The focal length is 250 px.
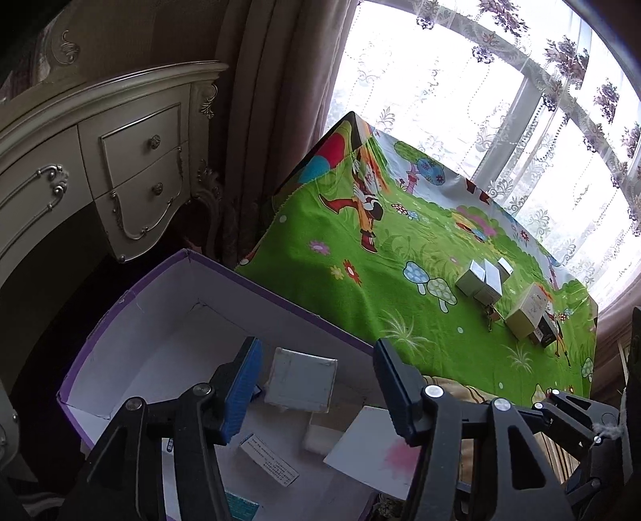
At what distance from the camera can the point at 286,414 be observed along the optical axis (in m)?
0.274

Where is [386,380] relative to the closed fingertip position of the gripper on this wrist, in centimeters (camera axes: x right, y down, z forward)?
(2.9, 0.8, -3.8)

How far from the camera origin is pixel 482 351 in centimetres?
28.7

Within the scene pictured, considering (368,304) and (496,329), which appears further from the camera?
(496,329)

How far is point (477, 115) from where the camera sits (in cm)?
50.2

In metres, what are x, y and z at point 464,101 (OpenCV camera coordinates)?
(0.435, -0.512, 0.486)

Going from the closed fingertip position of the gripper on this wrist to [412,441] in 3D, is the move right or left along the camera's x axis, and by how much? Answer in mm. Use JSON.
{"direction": "right", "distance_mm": 31}

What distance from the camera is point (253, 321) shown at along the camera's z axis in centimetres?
30.9

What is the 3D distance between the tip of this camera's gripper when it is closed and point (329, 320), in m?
0.128

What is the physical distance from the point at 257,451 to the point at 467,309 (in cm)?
35.1

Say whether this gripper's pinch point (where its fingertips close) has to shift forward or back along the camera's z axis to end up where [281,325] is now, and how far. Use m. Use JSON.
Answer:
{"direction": "forward", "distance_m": 0.154}

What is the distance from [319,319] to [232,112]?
1.781 ft

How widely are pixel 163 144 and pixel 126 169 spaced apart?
108 millimetres

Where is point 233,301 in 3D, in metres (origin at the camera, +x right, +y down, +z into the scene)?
(-0.103, 0.031, 0.297)

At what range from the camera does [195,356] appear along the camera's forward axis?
0.294m

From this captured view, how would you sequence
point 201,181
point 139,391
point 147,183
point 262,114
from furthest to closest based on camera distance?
1. point 201,181
2. point 262,114
3. point 147,183
4. point 139,391

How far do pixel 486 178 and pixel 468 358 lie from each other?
67.5cm

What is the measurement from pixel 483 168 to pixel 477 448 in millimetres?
868

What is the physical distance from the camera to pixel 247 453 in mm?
212

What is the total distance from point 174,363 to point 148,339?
0.154ft

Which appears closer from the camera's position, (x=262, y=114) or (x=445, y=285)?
(x=445, y=285)

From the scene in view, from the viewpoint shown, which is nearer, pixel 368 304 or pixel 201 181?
pixel 368 304

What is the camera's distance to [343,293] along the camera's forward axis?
26.6 centimetres

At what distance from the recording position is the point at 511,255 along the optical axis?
52.9 cm

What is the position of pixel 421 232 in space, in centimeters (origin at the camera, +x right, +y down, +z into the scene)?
(20.0, -8.4, 43.4)

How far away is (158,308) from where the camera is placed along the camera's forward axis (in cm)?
26.7

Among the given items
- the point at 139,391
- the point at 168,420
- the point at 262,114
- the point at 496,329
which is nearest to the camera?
the point at 168,420
